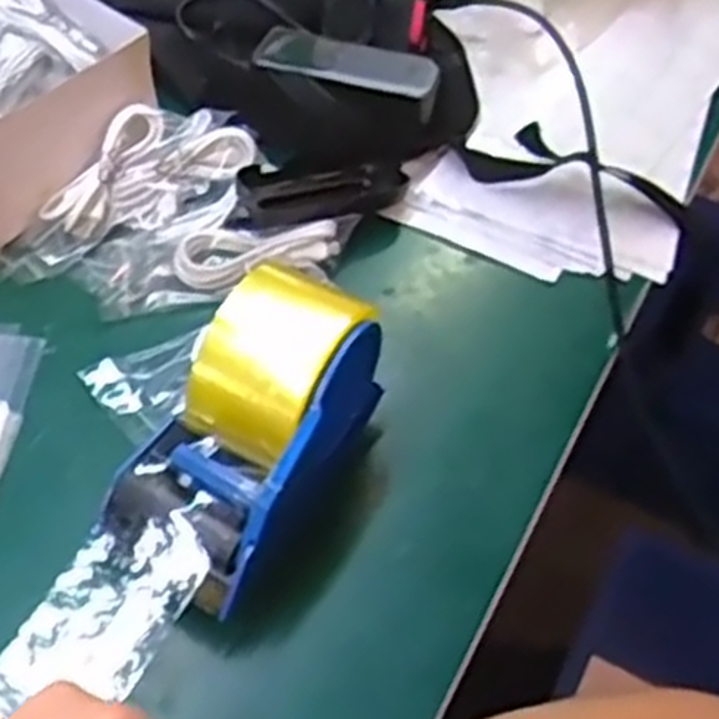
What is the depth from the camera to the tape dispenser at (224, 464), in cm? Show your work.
Edges: (374, 306), (197, 605)
Physical size parallel to the image plane ≈ 16.4 cm
Size in the image = √((374 − 197)² + (605 − 306)²) = 347 px
Focal length ≈ 1050 px
Depth = focal length × physical size ÷ size in the image = 1050 × 16.4 ÷ 347 = 49.6 cm
